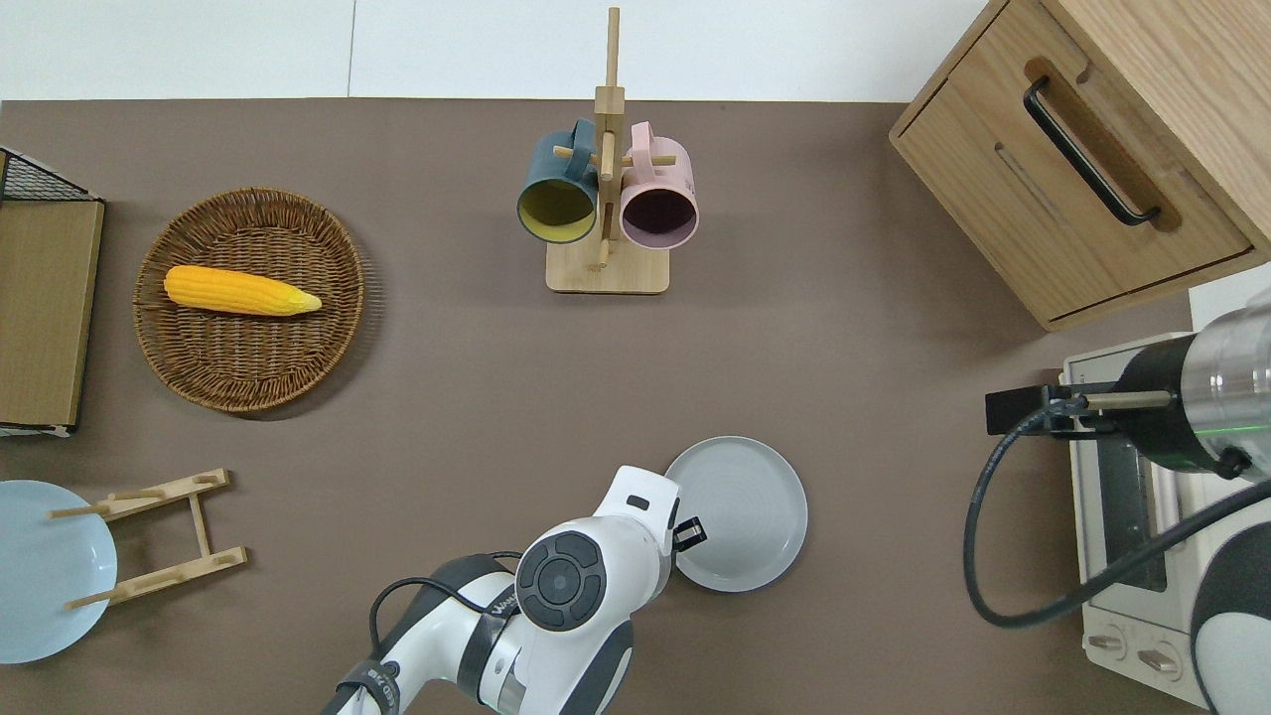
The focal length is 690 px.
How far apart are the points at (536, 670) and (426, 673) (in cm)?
9.9
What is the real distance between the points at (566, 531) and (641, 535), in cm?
10.6
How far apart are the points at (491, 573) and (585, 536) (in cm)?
12.1
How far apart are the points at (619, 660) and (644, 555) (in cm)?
8.8
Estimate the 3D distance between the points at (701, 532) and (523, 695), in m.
0.279
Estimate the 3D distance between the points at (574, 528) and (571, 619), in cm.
6.6
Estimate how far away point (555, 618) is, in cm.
49.3
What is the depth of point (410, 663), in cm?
51.8
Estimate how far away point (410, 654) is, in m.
0.522
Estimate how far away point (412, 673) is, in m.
0.519
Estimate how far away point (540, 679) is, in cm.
51.4
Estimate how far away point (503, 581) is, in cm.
58.1
